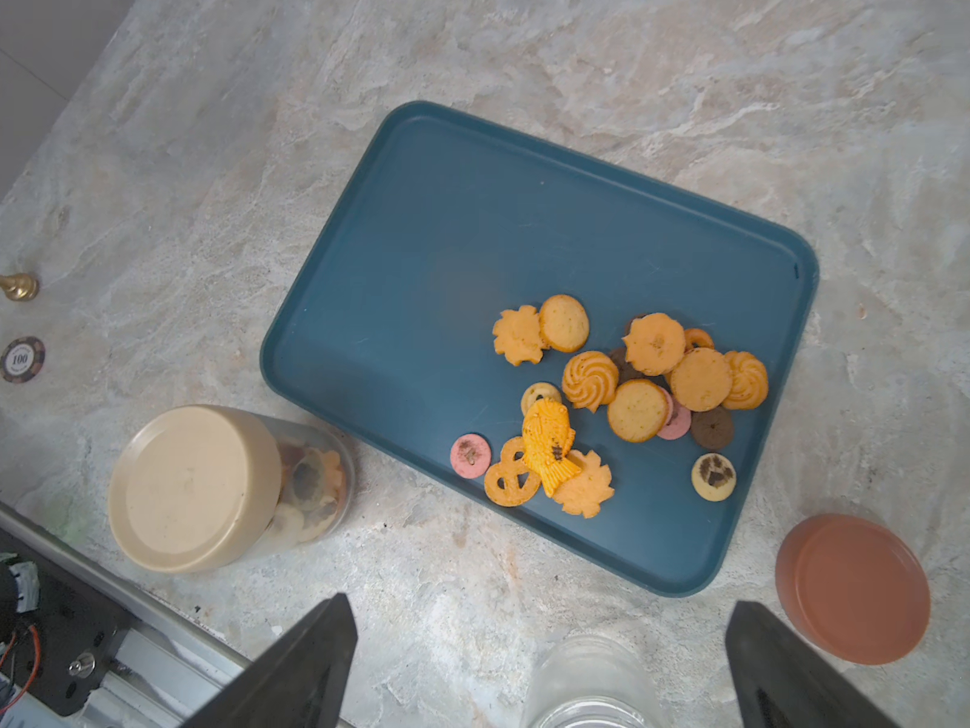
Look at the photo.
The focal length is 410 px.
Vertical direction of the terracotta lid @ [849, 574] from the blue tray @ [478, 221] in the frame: down
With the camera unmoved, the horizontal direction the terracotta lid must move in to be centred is left.
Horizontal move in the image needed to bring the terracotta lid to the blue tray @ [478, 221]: left.
